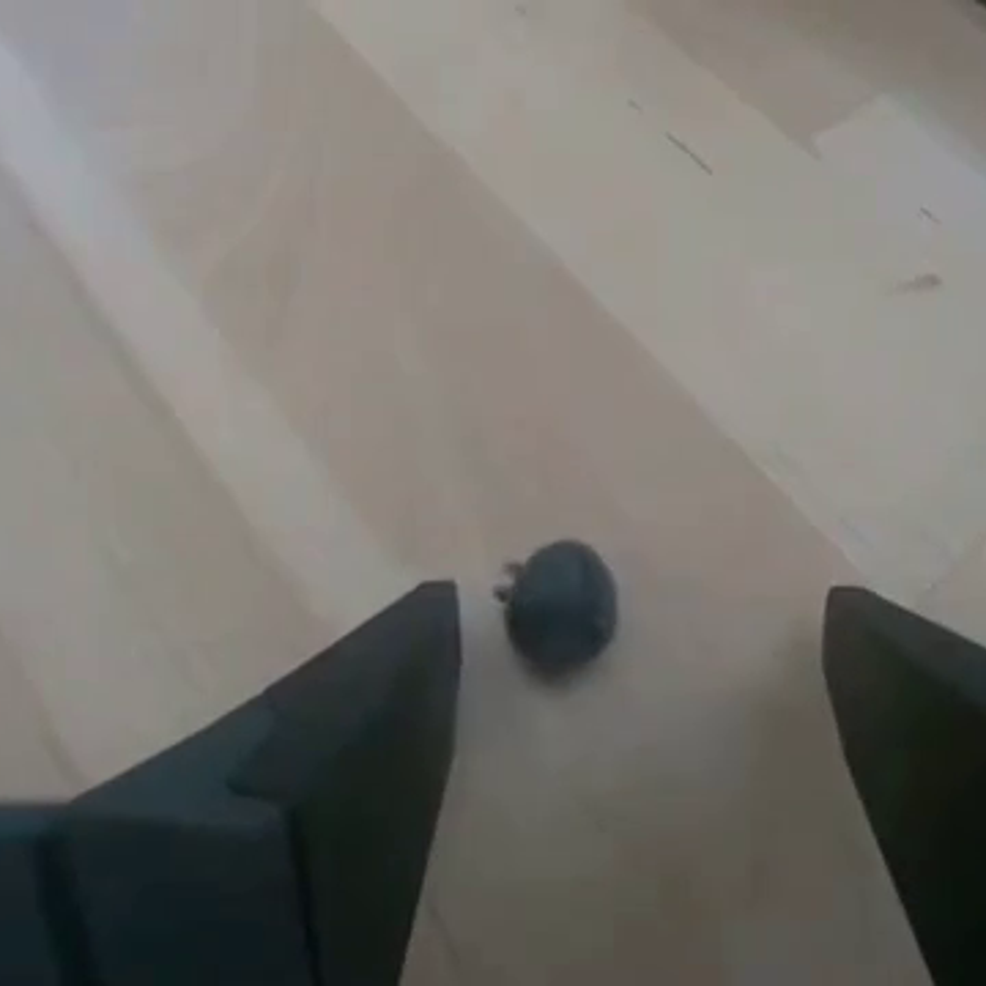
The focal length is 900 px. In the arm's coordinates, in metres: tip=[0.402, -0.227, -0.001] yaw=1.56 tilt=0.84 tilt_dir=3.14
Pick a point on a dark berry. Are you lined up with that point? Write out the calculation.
Dark berry: at (562, 603)
Spot straight below the gripper: (649, 658)
Offset right in the image ~ -0.011 m
Offset up in the image ~ 0.006 m
Image right, in the arm's axes = (cos(yaw), sin(yaw)) = (cos(1.56), sin(1.56)) = (0.011, 1.000)
Image up, in the arm's axes = (-sin(yaw), cos(yaw)) = (-1.000, 0.011)
Move = offset right * image right + offset up * image up = -0.011 * (0.011, 1.000) + 0.006 * (-1.000, 0.011) = (-0.006, -0.011) m
Target = tip + move = (0.402, -0.227) + (-0.006, -0.011) = (0.396, -0.238) m
Length of the move = sqrt((-0.006)**2 + (-0.011)**2) = 0.013 m
Lined up (within 0.02 m)? 0.013 < 0.02, so yes
